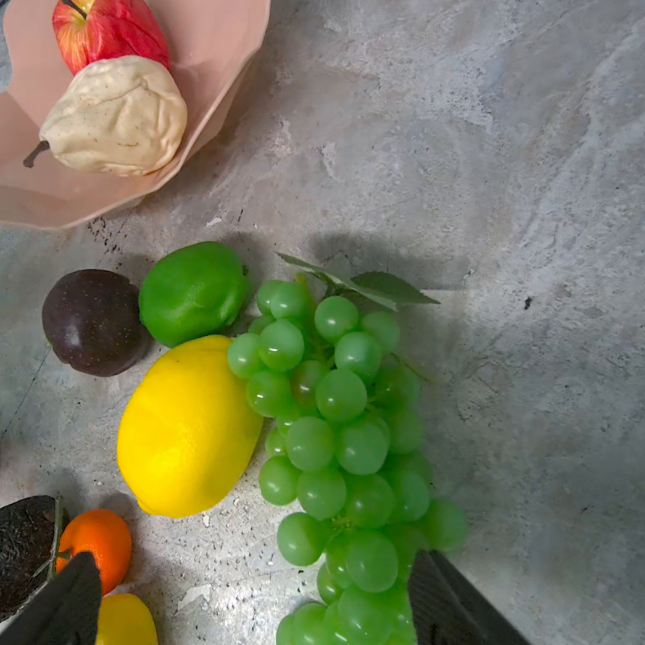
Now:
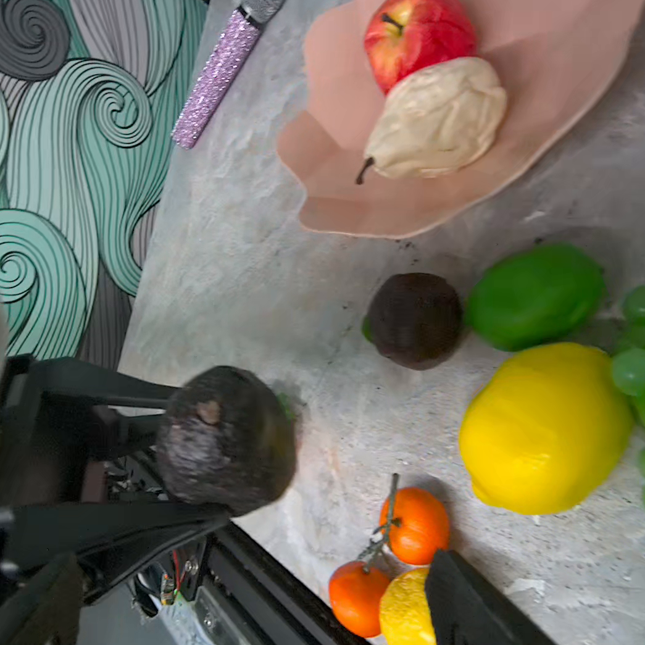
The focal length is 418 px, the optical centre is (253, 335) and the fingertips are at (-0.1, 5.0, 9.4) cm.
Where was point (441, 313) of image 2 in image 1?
[113, 311]
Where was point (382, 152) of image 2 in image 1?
[54, 135]
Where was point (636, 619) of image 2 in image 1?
[276, 603]
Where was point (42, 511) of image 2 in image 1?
out of view
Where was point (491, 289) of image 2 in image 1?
[153, 283]
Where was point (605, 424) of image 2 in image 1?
[231, 410]
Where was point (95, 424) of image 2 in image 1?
out of view
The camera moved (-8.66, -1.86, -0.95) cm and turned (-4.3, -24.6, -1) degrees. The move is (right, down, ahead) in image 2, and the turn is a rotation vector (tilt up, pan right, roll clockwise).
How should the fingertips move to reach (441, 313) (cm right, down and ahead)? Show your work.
Same point in image 1: (113, 311)
Lens distortion: small
Without the rotation = (113, 311) rotated by (4.3, 24.6, 1) degrees = (298, 280)
Shift in x = 298 - 441 = -143 px
Pixels from centre = 298 - 253 = 45 px
Depth = (focal length · move right - pixels from centre · move ahead) / shift = (418 · (-8.66) - 45 · (-0.95)) / (-143) = (-3619.88 - (-42.75)) / (-143) = -3577.13 / (-143) = 25.0 cm
Right of the camera = (x - centre x) · depth / focal length = (441 - 253) · 25.0 / 418 = 11.2 cm
Down from the camera = (y - centre y) · depth / focal length = (313 - 335) · 25.0 / 418 = -1.3 cm
Offset = (right, down, depth) - fingertips = (11.2, -1.3, 25.0) - (-0.1, 5.0, 9.4) = (11.3, -6.3, 15.6) cm
Between the fingers? no
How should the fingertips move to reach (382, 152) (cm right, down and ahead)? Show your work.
Same point in image 1: (54, 135)
Lens distortion: small
Without the rotation = (54, 135) rotated by (4.3, 24.6, 1) degrees = (247, 115)
Shift in x = 247 - 382 = -135 px
Pixels from centre = 247 - 253 = -6 px
Depth = (focal length · move right - pixels from centre · move ahead) / shift = (418 · (-8.66) - (-6) · (-0.95)) / (-135) = (-3619.88 - 5.7) / (-135) = -3625.58 / (-135) = 26.9 cm
Right of the camera ≈ 8.3 cm
Down from the camera ≈ -11.1 cm
Offset = (right, down, depth) - fingertips = (8.3, -11.1, 26.9) - (-0.1, 5.0, 9.4) = (8.4, -16.1, 17.5) cm
Between the fingers? no
